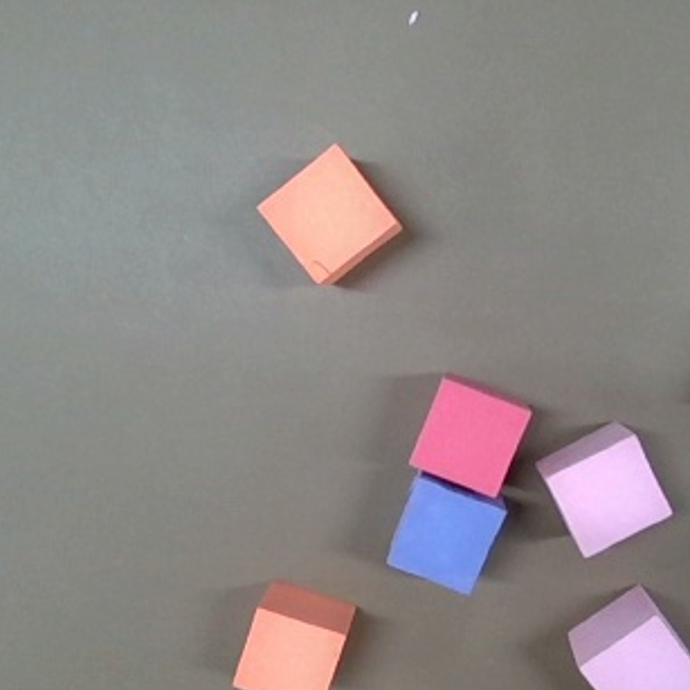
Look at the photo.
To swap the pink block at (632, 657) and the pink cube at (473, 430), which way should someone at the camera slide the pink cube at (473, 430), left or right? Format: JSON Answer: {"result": "right"}
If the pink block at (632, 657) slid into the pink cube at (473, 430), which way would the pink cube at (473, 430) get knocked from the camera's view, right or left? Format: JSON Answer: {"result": "left"}
